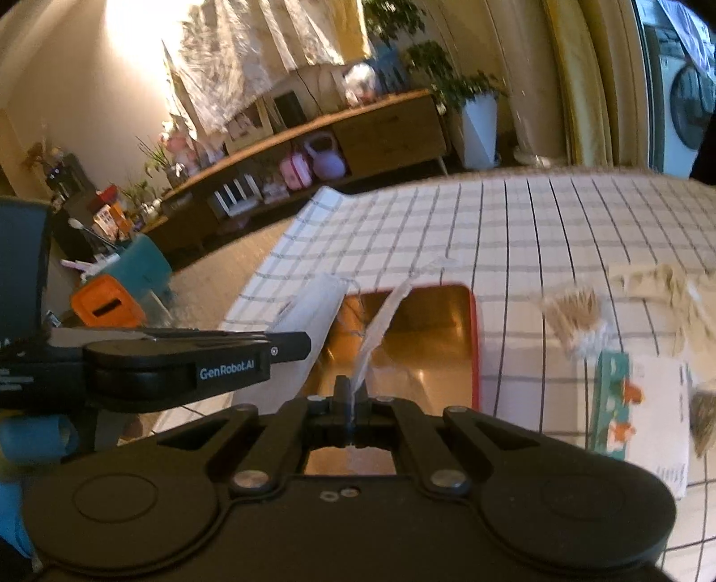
(1) how far away is pixel x=535, y=159 from the camera in this shot
Round it. Tell me briefly.
Solution: Pixel x=535, y=159 sits about 1.4 m away.
(2) Depth to pixel x=395, y=176, please. Round it. Tell me briefly.
Solution: About 1.7 m.
(3) Depth of pixel x=220, y=155 minus depth of pixel x=368, y=412? Round it. Tell me briefly.
Solution: About 1.7 m further away.
